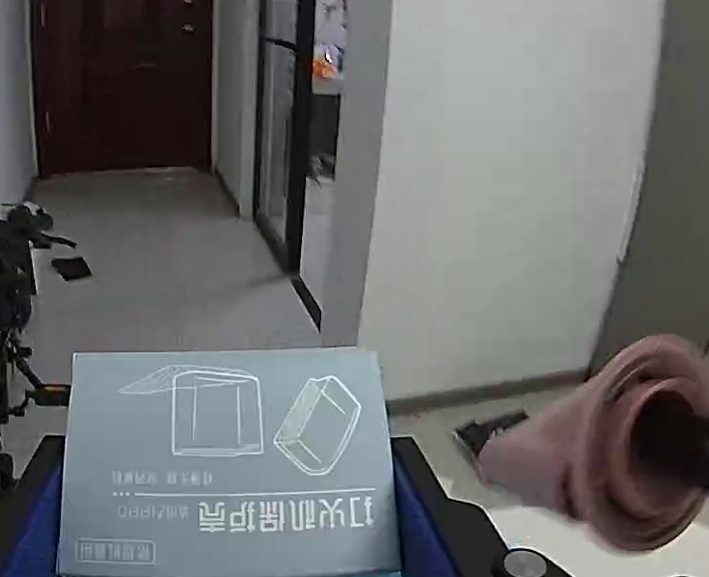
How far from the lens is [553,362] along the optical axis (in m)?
2.014

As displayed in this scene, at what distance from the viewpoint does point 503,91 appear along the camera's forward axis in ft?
4.817

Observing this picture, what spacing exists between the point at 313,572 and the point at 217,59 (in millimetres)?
3920

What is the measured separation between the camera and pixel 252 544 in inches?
3.77

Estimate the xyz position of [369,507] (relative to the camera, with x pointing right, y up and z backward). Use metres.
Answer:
(0.004, -0.040, -0.103)

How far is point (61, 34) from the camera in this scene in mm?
3218

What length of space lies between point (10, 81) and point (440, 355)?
2590 millimetres

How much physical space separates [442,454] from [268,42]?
6.746 feet

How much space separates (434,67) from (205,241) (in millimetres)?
1814

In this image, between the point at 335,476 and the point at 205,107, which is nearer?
the point at 335,476

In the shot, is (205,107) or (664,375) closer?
(664,375)

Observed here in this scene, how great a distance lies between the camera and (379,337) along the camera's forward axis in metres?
1.691

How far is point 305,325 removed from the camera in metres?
2.275

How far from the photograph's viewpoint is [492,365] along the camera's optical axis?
1910 millimetres

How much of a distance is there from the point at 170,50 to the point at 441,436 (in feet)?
9.982

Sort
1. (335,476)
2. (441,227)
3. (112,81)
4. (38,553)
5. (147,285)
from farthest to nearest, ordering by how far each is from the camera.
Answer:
(112,81) > (147,285) > (441,227) > (335,476) > (38,553)

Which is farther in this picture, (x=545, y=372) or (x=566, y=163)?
(x=545, y=372)

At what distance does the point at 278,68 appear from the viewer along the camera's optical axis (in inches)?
101.62

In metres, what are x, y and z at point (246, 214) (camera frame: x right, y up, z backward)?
(-0.602, 0.417, -3.285)

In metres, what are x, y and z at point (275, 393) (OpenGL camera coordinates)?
(-0.015, -0.020, -0.111)

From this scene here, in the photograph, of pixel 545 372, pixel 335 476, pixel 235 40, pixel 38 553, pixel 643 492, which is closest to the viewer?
pixel 38 553

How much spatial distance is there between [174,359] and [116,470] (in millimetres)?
25

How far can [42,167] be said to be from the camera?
140.21 inches
